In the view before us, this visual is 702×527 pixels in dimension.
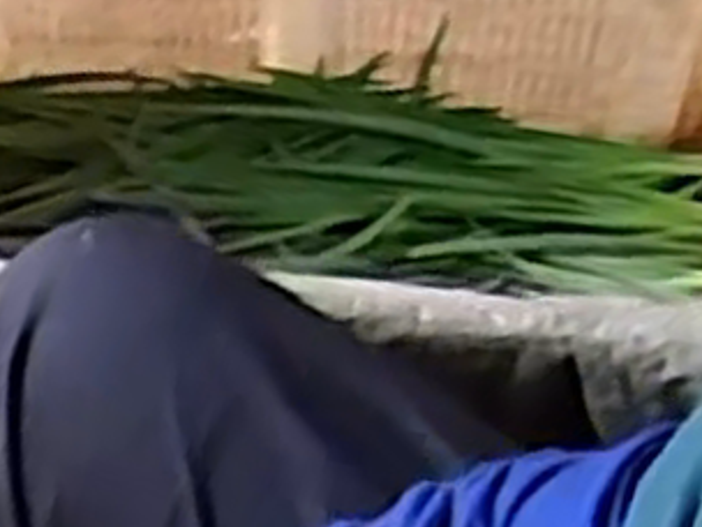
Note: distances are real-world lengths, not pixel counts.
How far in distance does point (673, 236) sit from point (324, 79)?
0.855 ft

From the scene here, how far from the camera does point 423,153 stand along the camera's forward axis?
1175 millimetres

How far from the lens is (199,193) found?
1126mm

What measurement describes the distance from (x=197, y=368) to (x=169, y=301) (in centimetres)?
3.0

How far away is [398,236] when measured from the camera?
110.2 cm

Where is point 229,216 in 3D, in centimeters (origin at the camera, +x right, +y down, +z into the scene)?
(-7.8, -3.0, 111.2)

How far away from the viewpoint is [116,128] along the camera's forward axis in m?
1.176

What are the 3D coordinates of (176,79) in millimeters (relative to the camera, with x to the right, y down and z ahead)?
(-123, -130, 1223)

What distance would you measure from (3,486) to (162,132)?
601 millimetres

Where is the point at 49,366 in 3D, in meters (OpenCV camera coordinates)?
(-0.100, 0.035, 0.573)

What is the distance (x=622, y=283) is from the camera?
1.103 meters

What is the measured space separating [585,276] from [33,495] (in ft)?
1.915

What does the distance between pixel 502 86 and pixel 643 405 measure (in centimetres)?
56.3

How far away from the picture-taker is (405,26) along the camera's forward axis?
3.922 ft

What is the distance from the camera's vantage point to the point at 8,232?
43.20 inches

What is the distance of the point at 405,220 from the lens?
3.630 feet

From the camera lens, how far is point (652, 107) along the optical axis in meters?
1.225
